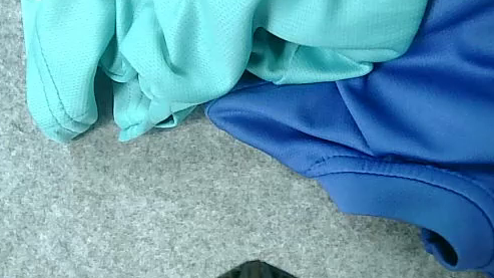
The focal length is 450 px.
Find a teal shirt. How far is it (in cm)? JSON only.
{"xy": [261, 15], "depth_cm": 16.5}
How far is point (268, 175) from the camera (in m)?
0.220
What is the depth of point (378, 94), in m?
0.195
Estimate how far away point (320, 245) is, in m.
0.215
